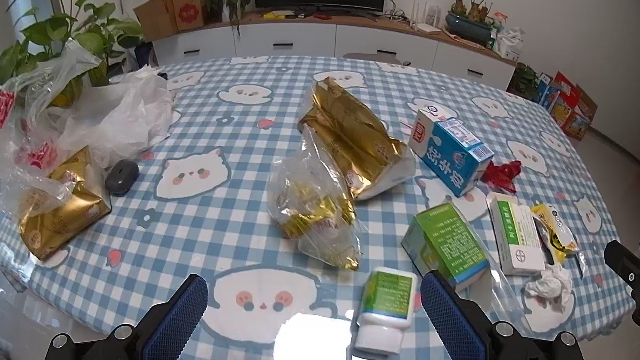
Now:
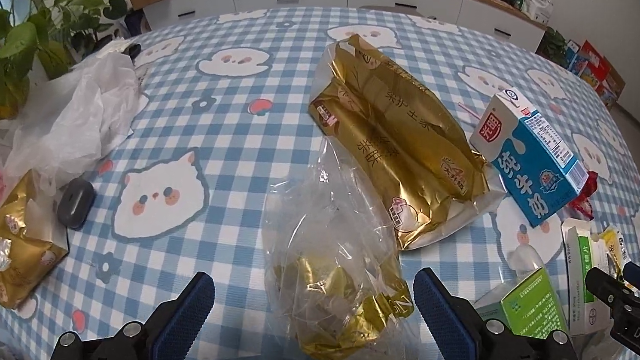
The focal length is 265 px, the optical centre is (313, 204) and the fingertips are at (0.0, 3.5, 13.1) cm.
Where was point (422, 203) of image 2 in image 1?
[366, 174]
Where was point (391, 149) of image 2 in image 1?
[349, 146]
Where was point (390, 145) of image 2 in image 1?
[348, 144]
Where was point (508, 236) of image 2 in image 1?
[435, 201]
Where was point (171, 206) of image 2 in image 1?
[203, 179]
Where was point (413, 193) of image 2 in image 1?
[361, 169]
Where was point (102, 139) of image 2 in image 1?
[148, 135]
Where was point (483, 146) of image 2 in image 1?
[416, 146]
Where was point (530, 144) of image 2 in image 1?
[443, 137]
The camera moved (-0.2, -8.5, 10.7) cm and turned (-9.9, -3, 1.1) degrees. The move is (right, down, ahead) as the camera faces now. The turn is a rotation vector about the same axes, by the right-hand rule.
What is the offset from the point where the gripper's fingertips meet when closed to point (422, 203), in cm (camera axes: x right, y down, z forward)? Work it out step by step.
In image 1: (366, 174)
Lens distortion: small
Without the rotation = (366, 174) rotated by (9.9, 3, -1.1) degrees = (382, 124)
Parallax in y = 124 - 203 = -79 px
Pixels from centre = 124 - 204 = -80 px
Depth = (focal length · move down - pixels from centre · move ahead) / parallax = (265 · (-8.5) - (-80) · 10.7) / (-79) = (-2252.5 - (-856)) / (-79) = -1396.5 / (-79) = 17.7 cm
Right of the camera ≈ 7.7 cm
Down from the camera ≈ -0.1 cm
Offset = (right, down, depth) - fingertips = (7.7, -0.1, 17.7) - (0.0, 3.5, 13.1) = (7.7, -3.6, 4.6) cm
Between the fingers? no
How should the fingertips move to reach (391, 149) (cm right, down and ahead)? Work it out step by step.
In image 1: (349, 146)
Lens distortion: small
Without the rotation = (349, 146) rotated by (9.9, 3, -1.1) degrees = (364, 94)
Parallax in y = 94 - 149 = -55 px
Pixels from centre = 94 - 204 = -110 px
Depth = (focal length · move down - pixels from centre · move ahead) / parallax = (265 · (-8.5) - (-110) · 10.7) / (-55) = (-2252.5 - (-1177)) / (-55) = -1075.5 / (-55) = 19.6 cm
Right of the camera ≈ 6.1 cm
Down from the camera ≈ -4.3 cm
Offset = (right, down, depth) - fingertips = (6.1, -4.3, 19.6) - (0.0, 3.5, 13.1) = (6.1, -7.8, 6.5) cm
Between the fingers? no
